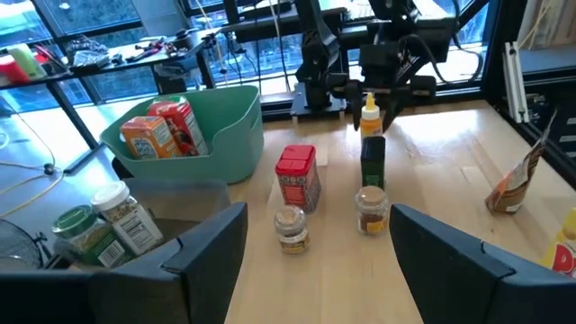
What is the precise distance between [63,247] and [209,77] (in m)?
2.017

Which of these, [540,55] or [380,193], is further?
[540,55]

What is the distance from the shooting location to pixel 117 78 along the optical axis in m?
3.545

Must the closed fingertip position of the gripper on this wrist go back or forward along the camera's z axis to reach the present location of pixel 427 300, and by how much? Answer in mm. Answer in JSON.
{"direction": "back", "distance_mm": 28}

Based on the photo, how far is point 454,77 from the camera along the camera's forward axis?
660 mm

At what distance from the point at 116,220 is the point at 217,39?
2124 mm

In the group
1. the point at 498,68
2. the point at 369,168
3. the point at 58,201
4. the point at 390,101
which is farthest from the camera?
the point at 58,201

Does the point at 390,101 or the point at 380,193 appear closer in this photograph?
the point at 380,193

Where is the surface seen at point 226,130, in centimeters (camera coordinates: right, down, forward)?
(-9.9, -5.2, 44.7)

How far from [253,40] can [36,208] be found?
214.5 cm

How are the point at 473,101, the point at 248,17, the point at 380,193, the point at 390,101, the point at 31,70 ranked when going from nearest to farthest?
the point at 380,193, the point at 390,101, the point at 473,101, the point at 248,17, the point at 31,70

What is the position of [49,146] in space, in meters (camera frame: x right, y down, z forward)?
(-2.501, -0.194, 2.992)

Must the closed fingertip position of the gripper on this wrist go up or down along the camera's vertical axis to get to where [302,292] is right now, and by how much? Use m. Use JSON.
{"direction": "down", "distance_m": 0.128}

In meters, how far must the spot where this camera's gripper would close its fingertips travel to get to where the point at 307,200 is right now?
0.310

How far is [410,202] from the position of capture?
41.6 centimetres

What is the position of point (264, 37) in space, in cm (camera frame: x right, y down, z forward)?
(-9.6, -45.9, 104.4)

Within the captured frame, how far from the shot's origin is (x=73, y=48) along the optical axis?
2.185 meters

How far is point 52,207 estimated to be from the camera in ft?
6.814

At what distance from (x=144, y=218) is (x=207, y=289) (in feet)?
1.239

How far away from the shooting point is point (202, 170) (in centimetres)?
49.4

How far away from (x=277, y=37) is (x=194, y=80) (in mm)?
2448

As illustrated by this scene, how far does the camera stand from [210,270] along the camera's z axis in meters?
0.072

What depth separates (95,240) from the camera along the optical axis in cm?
35.1

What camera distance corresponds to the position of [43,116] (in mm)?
3656

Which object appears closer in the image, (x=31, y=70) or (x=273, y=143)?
(x=273, y=143)

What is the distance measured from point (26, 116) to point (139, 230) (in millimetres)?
4740

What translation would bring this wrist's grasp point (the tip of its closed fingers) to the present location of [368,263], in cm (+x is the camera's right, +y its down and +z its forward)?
(8.4, 9.9, 24.0)
